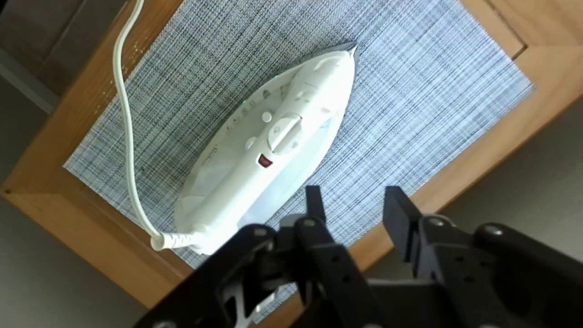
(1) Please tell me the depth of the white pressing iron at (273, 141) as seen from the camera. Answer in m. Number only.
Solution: 0.258
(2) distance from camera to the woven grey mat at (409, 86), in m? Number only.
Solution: 0.359
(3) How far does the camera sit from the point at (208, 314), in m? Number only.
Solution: 0.084
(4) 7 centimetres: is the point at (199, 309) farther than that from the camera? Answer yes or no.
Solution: yes
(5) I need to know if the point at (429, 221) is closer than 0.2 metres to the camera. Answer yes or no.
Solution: yes
